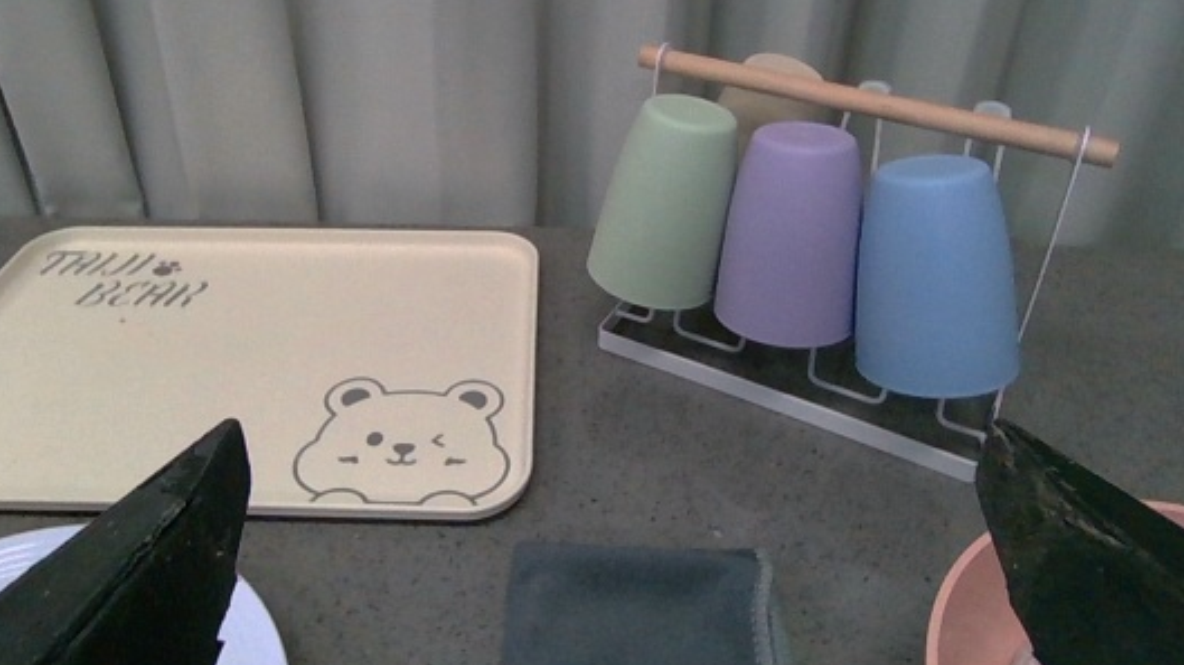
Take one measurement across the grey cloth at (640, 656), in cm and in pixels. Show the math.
True span ~ 12.0 cm
Edge pixels: (504, 656), (786, 656)
Span in pixels = 786 - 504 = 282 px
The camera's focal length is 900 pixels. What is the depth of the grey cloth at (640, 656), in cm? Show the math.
Distance = focal length * true span / span in pixels = 900 * 12.0 / 282 = 38.3 cm
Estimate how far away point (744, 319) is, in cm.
49.2
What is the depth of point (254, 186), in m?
0.704
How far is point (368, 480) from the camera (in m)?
0.478
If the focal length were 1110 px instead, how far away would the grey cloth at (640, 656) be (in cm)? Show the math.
Distance = focal length * true span / span in pixels = 1110 * 12.0 / 282 = 47.2 cm
